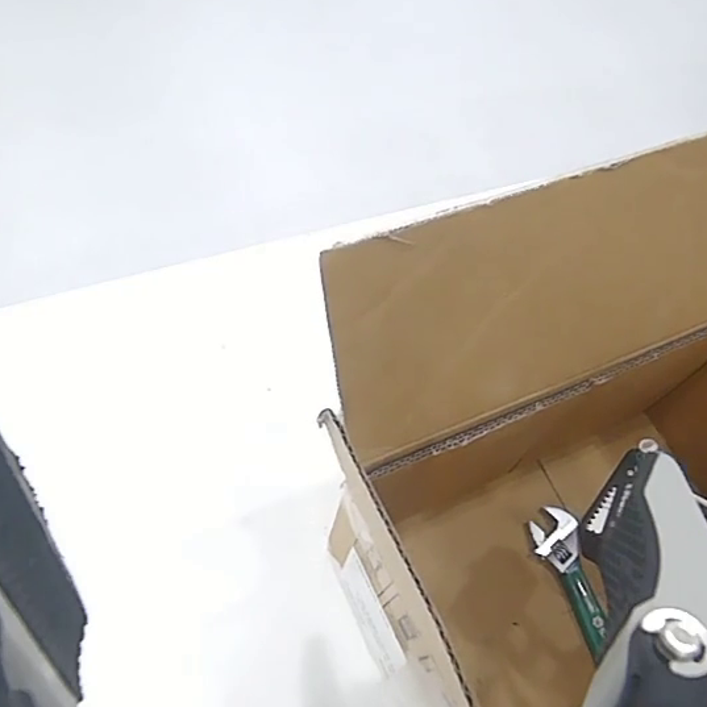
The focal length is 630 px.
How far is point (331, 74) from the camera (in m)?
1.566
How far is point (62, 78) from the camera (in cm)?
147.0
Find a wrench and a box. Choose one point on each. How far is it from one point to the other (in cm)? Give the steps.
Wrench: pixel (557, 545), depth ≈ 46.9 cm
Box: pixel (511, 342), depth ≈ 31.5 cm
Offset in the image plane ≈ 15.4 cm
Depth offset = 46.9 - 31.5 = 15.4 cm
Total distance = √(offset in the image plane² + depth offset²) = √(15.4² + 15.4²) = 21.8 cm
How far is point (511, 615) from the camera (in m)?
0.454
